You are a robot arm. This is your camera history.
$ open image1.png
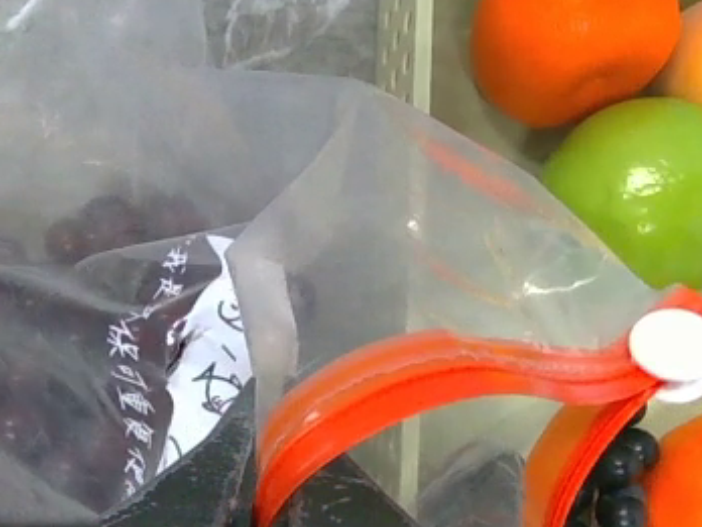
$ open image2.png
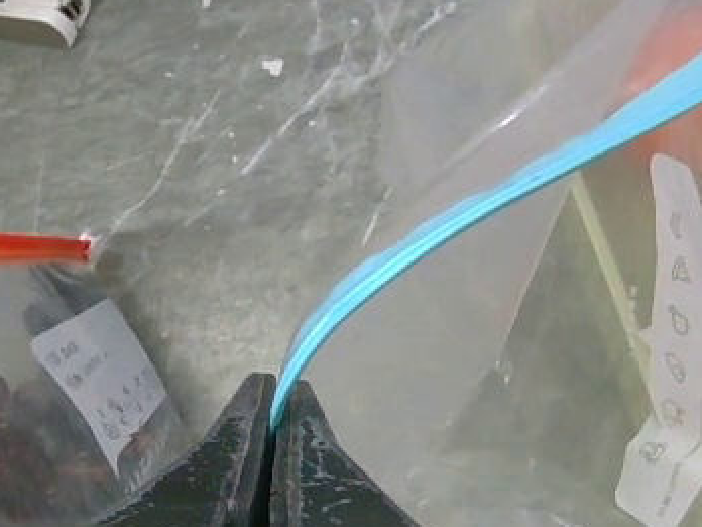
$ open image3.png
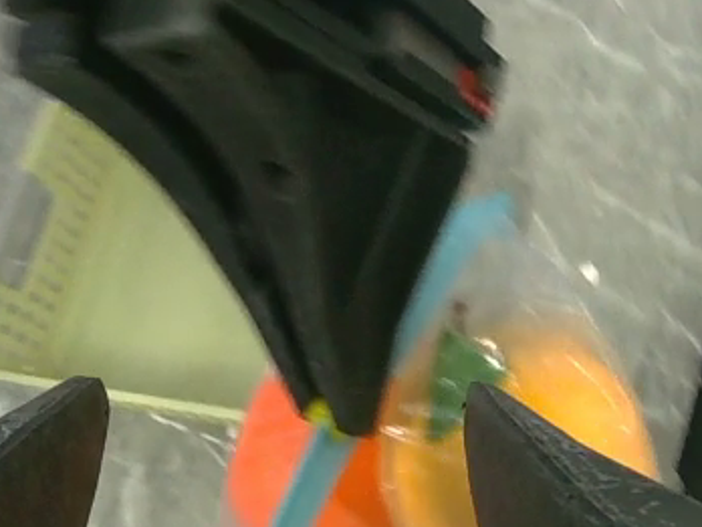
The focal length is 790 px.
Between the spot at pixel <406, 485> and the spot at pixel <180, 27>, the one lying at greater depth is the spot at pixel <406, 485>.
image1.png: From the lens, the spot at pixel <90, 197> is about 29cm away.
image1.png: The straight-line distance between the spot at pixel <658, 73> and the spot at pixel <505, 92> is 6cm.
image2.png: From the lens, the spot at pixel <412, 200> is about 41cm away.
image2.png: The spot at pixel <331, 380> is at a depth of 38cm.
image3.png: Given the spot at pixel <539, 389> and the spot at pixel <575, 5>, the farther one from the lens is the spot at pixel <575, 5>.
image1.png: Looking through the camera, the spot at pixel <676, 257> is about 28cm away.
